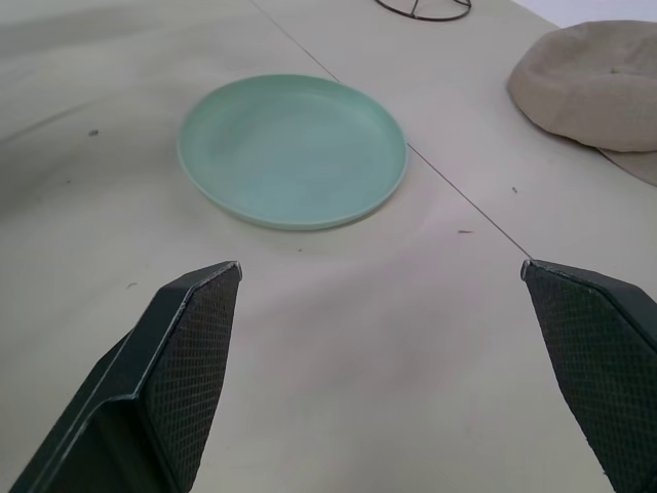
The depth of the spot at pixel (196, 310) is 7.4cm.
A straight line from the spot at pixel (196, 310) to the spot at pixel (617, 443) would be 7.7cm long.
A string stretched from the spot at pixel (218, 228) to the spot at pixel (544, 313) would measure 24.8cm.
